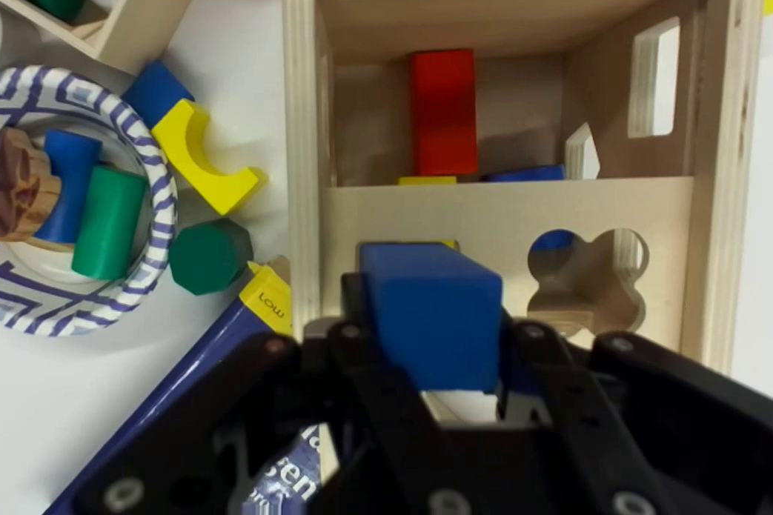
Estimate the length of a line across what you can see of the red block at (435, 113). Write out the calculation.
True size ≈ 3.0 cm
Opposite edges: (411, 114), (476, 112)
Size in pixels = √((476 − 411)² + (114 − 112)²) = 65 px
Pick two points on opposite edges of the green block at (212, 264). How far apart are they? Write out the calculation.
True size ≈ 3.7 cm
Opposite edges: (202, 222), (219, 291)
Size in pixels = √((219 − 202)² + (291 − 222)²) = 71 px
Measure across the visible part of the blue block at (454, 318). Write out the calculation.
True size ≈ 3.2 cm
Opposite edges: (373, 318), (501, 318)
Size in pixels = 501 − 373 = 128 px
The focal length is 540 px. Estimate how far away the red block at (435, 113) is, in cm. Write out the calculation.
Depth = focal length × true size ÷ size in pixels = 540 × 3.0 ÷ 65 = 24.9 cm
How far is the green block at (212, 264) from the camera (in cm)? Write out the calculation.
Depth = focal length × true size ÷ size in pixels = 540 × 3.7 ÷ 71 = 28.1 cm
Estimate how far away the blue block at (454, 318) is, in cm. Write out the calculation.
Depth = focal length × true size ÷ size in pixels = 540 × 3.2 ÷ 128 = 13.5 cm
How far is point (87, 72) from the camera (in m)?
0.306
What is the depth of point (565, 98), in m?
0.278
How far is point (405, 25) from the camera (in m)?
0.209
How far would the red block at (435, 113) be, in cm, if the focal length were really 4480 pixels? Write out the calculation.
Depth = focal length × true size ÷ size in pixels = 4480 × 3.0 ÷ 65 = 206.8 cm
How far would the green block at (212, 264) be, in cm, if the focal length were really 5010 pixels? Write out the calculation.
Depth = focal length × true size ÷ size in pixels = 5010 × 3.7 ÷ 71 = 261.1 cm
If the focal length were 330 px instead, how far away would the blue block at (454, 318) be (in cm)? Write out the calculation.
Depth = focal length × true size ÷ size in pixels = 330 × 3.2 ÷ 128 = 8.2 cm
